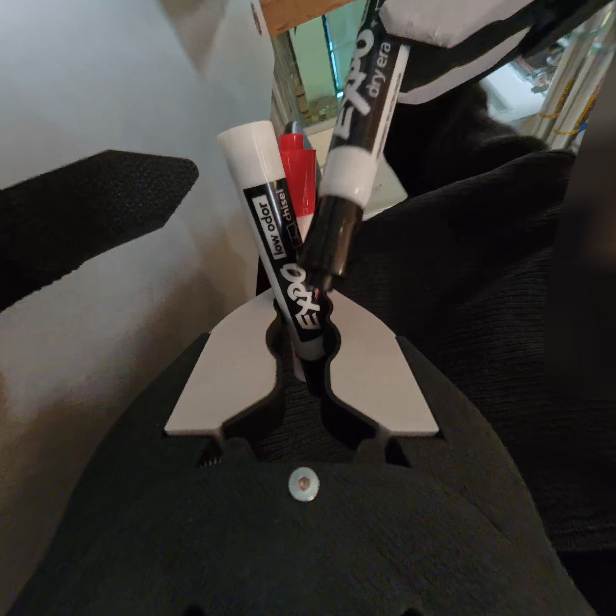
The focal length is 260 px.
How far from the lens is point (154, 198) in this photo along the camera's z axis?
0.226 feet

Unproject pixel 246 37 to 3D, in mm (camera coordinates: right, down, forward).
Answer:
(-77, -339, 324)

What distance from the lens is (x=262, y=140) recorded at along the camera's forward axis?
0.08 meters

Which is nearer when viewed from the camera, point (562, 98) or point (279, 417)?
point (279, 417)

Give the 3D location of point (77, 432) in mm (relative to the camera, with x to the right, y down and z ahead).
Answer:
(-73, 39, 81)

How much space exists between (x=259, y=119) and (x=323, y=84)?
5.47m

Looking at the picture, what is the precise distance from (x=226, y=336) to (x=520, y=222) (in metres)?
0.29

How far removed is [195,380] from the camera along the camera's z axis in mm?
76

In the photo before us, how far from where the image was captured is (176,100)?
0.527 feet

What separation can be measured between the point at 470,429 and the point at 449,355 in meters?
0.16

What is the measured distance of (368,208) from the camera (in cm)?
338.0

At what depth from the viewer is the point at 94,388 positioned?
88mm

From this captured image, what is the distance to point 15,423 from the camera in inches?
2.69

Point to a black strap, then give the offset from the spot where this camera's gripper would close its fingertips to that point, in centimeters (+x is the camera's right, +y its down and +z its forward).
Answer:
(93,213), offset (-5.1, -1.4, -8.1)

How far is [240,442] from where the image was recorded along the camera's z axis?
60 millimetres

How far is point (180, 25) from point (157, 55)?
0.186ft

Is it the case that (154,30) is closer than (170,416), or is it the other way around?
(170,416)

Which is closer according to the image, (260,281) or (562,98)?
(260,281)
